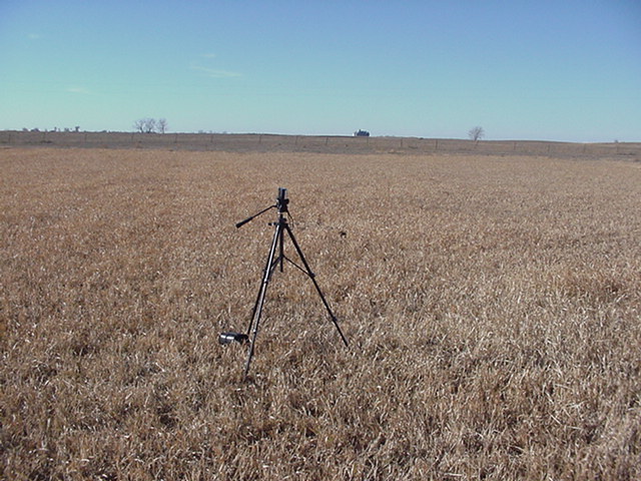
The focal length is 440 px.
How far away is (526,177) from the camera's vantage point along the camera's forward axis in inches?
857

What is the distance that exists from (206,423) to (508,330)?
2.57m

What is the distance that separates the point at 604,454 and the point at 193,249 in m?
5.63

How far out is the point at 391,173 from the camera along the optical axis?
2184 cm

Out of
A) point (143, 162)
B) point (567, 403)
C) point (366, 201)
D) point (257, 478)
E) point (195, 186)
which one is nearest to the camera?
point (257, 478)

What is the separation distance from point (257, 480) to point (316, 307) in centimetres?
226

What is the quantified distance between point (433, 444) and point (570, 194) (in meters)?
14.8

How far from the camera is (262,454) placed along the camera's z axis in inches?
96.7

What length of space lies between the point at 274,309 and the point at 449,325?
1.66 m

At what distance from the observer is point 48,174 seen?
1741 cm

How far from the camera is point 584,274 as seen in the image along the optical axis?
5238 mm

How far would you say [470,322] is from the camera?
159 inches

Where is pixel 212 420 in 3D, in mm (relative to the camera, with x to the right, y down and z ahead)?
(-655, 1093, 2705)

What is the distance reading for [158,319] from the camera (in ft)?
13.5

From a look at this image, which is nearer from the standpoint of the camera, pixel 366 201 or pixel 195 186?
pixel 366 201

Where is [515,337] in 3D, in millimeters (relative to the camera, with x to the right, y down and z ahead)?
(1618, 803, 3693)

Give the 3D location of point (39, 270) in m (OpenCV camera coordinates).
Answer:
(-3.41, 0.36, 5.40)

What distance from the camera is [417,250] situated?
681 cm

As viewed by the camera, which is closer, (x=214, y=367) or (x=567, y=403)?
(x=567, y=403)

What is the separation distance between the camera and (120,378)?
3.14 metres

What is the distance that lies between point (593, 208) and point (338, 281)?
390 inches

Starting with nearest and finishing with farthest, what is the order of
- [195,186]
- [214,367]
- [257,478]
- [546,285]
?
[257,478] < [214,367] < [546,285] < [195,186]

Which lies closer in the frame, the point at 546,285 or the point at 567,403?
the point at 567,403
